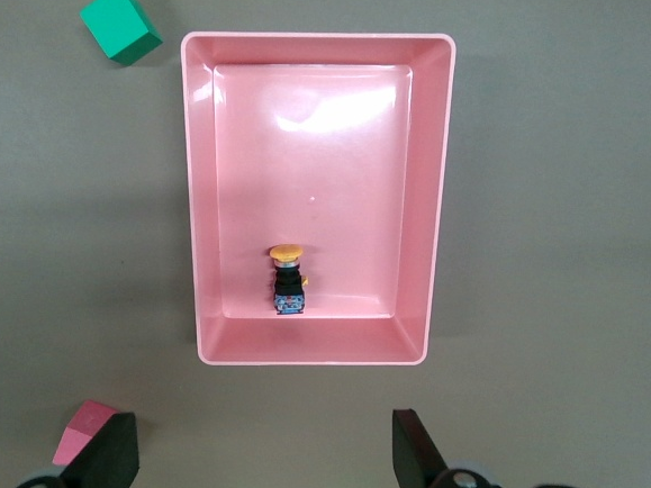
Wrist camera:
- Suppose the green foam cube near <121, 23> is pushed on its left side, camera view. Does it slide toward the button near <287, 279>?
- Yes
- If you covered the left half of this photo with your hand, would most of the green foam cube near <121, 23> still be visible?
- No
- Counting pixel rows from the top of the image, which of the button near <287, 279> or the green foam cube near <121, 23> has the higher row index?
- The button
